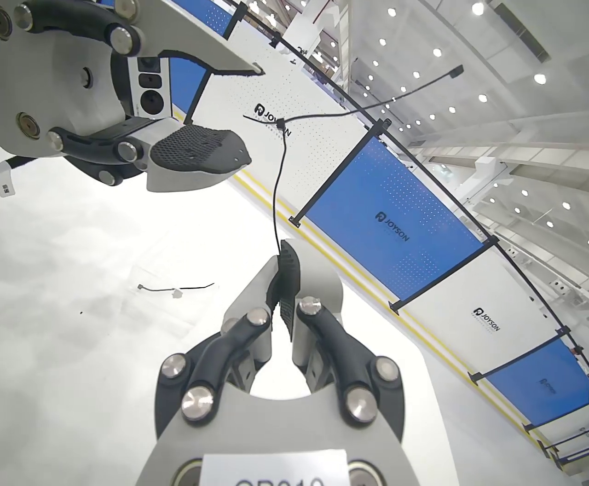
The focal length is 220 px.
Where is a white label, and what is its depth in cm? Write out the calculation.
Pixel: (276, 467)
Endpoints: (201, 467), (348, 467)
Size in the image = 348 − 201 = 147 px
Physical size ≈ 3.2 cm
Depth = focal length × physical size ÷ size in the image = 220 × 3.2 ÷ 147 = 4.8 cm
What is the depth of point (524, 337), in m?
2.114
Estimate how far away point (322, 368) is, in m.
0.075
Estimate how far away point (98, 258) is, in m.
0.243
